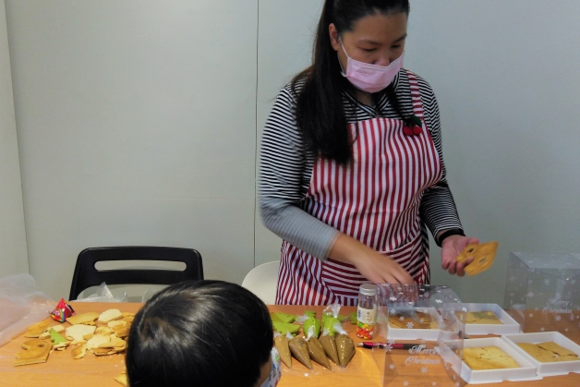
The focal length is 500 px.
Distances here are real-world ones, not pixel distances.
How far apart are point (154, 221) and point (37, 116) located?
0.77 meters

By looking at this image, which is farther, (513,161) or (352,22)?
(513,161)

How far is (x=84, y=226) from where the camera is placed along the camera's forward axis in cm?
261

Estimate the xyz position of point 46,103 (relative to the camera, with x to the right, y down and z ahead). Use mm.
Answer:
(-1213, -444, 2477)

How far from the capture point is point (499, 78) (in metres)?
2.45

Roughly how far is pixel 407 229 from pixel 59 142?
1809 mm

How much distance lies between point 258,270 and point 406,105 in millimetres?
971

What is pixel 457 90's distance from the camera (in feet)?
8.09

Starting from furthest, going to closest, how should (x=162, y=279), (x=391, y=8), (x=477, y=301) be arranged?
(x=477, y=301) > (x=162, y=279) > (x=391, y=8)

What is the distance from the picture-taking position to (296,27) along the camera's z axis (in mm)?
2410

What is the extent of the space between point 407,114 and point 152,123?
1.37m

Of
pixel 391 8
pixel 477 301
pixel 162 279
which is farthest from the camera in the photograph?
pixel 477 301

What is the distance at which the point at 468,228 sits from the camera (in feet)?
8.56

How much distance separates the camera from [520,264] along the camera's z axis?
1574 millimetres

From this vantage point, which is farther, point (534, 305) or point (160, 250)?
point (160, 250)

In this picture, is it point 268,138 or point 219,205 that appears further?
point 219,205

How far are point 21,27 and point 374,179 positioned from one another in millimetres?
1901

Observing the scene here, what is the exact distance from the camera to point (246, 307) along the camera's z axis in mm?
822

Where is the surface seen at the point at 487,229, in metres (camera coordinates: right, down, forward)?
(1.04, 0.19, 2.61)

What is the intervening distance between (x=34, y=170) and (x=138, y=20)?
3.05ft

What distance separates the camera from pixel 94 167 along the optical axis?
2550 mm

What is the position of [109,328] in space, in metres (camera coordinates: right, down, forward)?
(-0.54, 0.40, 1.45)

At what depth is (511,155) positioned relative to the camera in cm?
253
